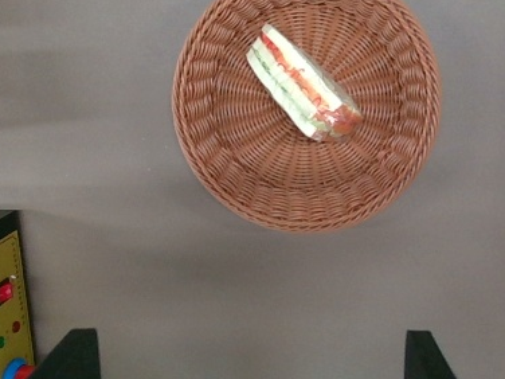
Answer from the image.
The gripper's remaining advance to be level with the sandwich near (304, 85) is 37.1 centimeters.
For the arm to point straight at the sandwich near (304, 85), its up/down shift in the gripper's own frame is 7.7 centimeters up.
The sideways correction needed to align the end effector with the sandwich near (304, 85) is 2.3 centimeters to the right.
